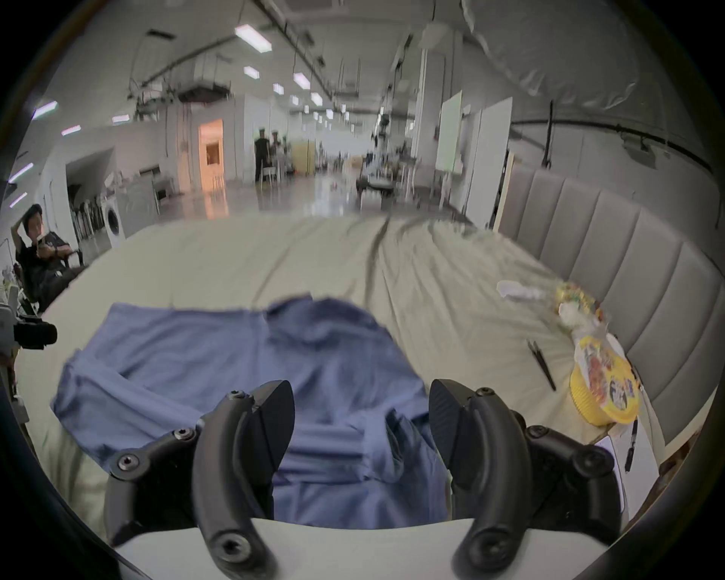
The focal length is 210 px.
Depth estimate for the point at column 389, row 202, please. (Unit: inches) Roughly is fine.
137
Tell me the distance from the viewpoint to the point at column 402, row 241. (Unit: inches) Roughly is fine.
25
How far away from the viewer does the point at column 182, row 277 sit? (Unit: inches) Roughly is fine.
16
